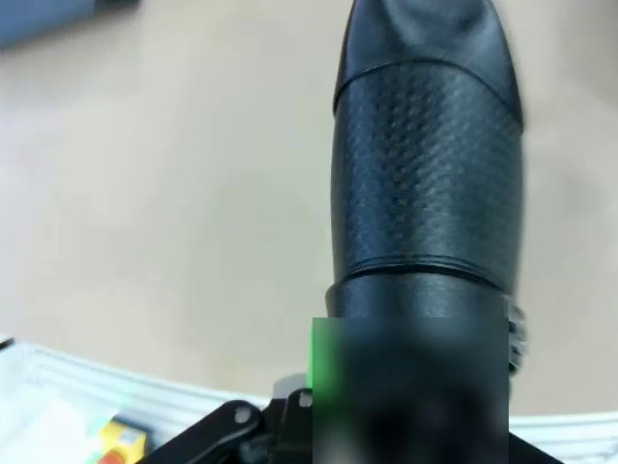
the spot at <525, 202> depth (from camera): 27.1 centimetres
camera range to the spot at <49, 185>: 37.3 centimetres
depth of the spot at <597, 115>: 24.5 centimetres
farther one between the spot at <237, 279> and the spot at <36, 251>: the spot at <36, 251>
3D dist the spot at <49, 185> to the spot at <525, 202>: 43.1 centimetres
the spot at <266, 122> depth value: 30.6 centimetres
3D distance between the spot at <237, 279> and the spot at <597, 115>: 30.6 centimetres
